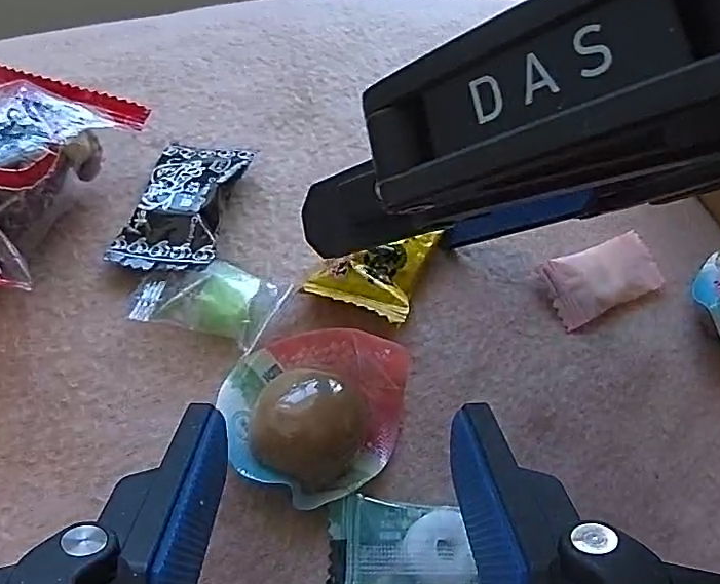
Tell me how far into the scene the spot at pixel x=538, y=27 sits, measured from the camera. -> 2.5 in.
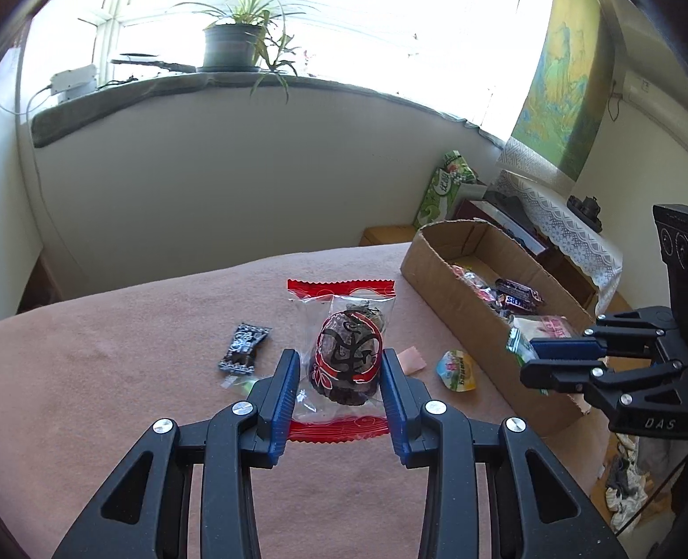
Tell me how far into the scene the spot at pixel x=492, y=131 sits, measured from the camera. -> 33.2 in.
